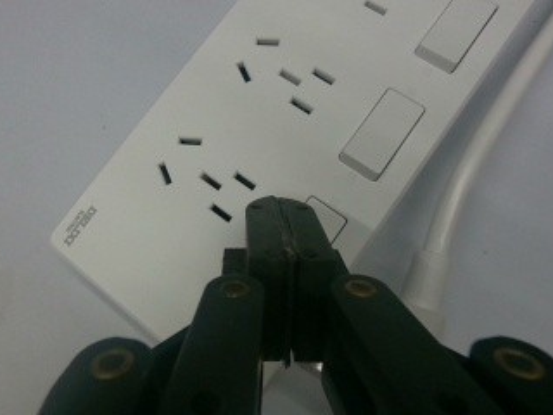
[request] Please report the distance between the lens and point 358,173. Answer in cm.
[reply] 12.0 centimetres.
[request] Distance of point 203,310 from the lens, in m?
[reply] 0.064 metres.
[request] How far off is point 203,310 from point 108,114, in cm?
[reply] 12.2 centimetres.
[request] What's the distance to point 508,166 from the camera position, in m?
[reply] 0.144 metres.
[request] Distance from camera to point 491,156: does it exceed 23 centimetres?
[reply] No.
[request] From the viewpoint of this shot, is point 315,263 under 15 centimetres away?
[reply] Yes.
